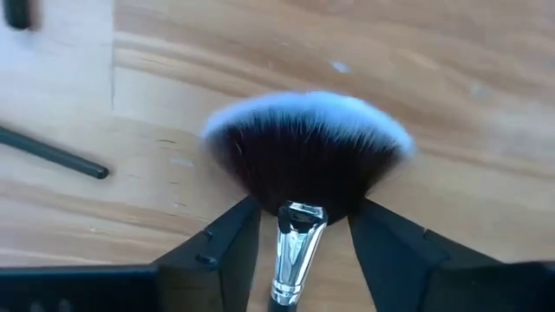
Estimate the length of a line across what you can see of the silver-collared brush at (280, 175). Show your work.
Actual span: about 5.4 cm
Opposite edges: (208, 121), (338, 219)
Span in the image = sqrt((338 - 208)^2 + (219 - 121)^2) = 163 px
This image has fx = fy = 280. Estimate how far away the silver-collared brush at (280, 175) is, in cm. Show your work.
Distance = focal length * actual span / span in the image = 280 * 5.4 / 163 = 9.3 cm
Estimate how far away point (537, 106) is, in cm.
9.8
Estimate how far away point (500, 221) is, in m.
0.112
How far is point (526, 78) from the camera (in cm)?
9.5
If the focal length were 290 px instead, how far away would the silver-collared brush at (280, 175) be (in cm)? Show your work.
Distance = focal length * actual span / span in the image = 290 * 5.4 / 163 = 9.6 cm
